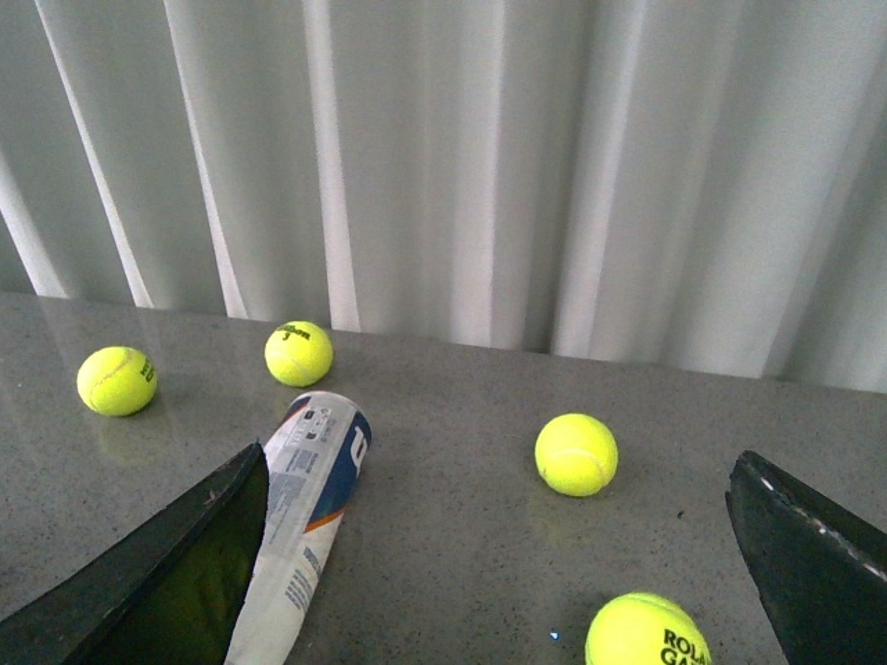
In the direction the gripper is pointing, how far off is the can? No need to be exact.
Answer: approx. 0.24 metres
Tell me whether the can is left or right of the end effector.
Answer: left
